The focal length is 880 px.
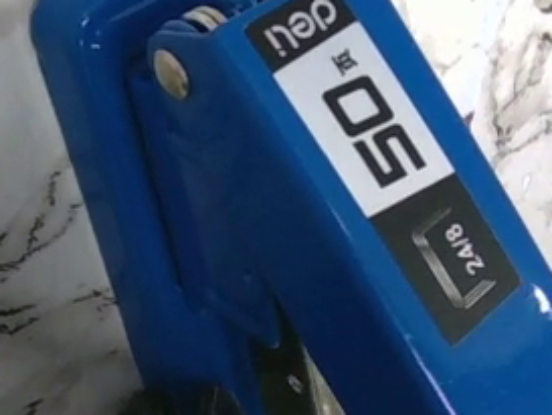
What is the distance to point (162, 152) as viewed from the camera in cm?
11.3

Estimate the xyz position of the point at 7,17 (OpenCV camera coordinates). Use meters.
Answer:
(-0.033, -0.023, 0.106)

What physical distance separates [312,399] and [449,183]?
4.2 cm

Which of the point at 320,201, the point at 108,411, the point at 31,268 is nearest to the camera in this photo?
the point at 320,201

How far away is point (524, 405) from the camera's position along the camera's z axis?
0.320 feet

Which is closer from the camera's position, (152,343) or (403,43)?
(403,43)

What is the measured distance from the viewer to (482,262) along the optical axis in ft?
0.322

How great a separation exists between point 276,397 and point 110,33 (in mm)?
59

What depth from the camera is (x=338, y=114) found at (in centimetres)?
9.4

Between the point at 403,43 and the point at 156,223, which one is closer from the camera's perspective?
the point at 403,43

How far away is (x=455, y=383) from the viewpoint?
0.094 m

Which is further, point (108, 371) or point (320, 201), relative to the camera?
point (108, 371)

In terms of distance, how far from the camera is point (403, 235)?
94 mm

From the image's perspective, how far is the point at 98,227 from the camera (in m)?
0.125

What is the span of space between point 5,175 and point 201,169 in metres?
0.027

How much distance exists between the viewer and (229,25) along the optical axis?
92 millimetres

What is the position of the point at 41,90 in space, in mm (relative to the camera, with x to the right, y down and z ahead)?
(-30, -15, 113)

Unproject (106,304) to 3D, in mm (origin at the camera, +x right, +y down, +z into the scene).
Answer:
(-26, 15, 133)

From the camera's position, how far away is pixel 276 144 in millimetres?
91

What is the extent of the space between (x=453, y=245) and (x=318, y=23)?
0.028m

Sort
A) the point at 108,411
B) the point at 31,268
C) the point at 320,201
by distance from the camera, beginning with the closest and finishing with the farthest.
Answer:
the point at 320,201 < the point at 31,268 < the point at 108,411

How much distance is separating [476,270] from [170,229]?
0.145 ft
